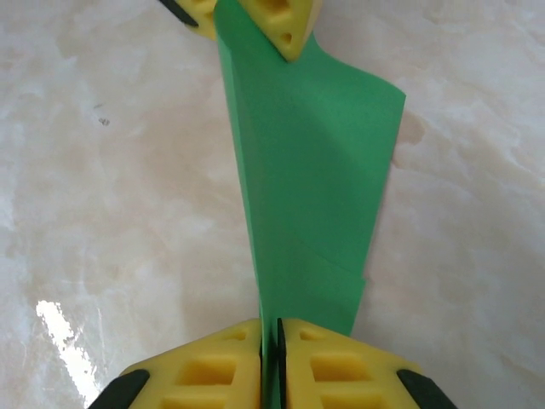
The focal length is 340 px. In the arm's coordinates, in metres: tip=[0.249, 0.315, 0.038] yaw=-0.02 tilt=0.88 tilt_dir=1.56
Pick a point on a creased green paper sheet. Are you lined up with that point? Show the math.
Creased green paper sheet: at (315, 121)
Going straight down, the gripper lands at: (275, 340)
Gap right in the image ≈ 0.017 m
Gap up in the image ≈ 0.084 m
Image right, in the arm's axes = (cos(yaw), sin(yaw)) = (cos(-0.02), sin(-0.02)) = (1.000, -0.020)
Image up, in the arm's axes = (-sin(yaw), cos(yaw)) = (0.020, 1.000)
Move = gap right × image right + gap up × image up = 0.017 × (1.000, -0.020) + 0.084 × (0.020, 1.000) = (0.019, 0.084) m
Goal = tip + move = (0.249, 0.315) + (0.019, 0.084) = (0.268, 0.399) m
Distance to move = √(0.019² + 0.084²) = 0.086 m
Lined up (within 0.02 m)? 0.086 ≥ 0.02, so no
